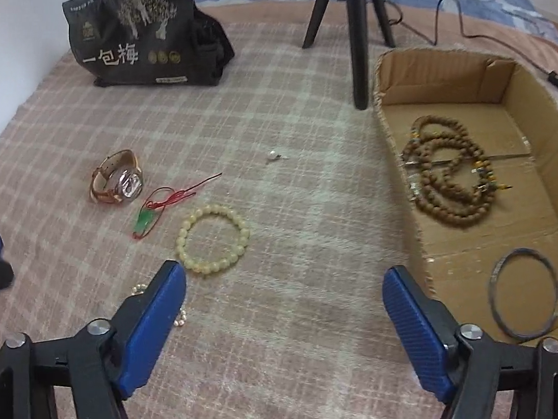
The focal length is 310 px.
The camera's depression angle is 60°.
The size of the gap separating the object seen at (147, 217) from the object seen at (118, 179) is 2 centimetres.
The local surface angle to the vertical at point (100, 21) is 10°.
